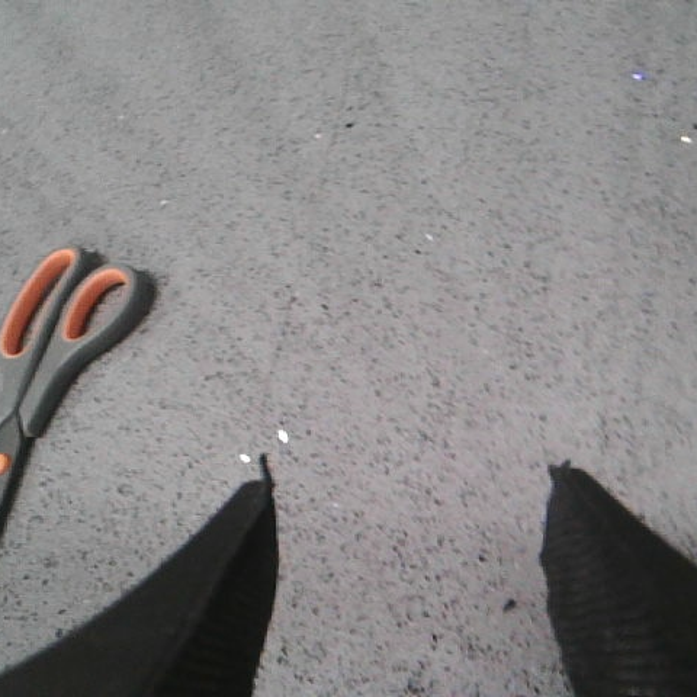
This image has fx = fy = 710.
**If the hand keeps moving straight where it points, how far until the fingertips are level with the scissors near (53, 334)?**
Roughly 23.5 cm ahead of the tips.

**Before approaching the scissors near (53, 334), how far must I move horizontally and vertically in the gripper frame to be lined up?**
It's 17.6 cm to the left and 5.4 cm down.

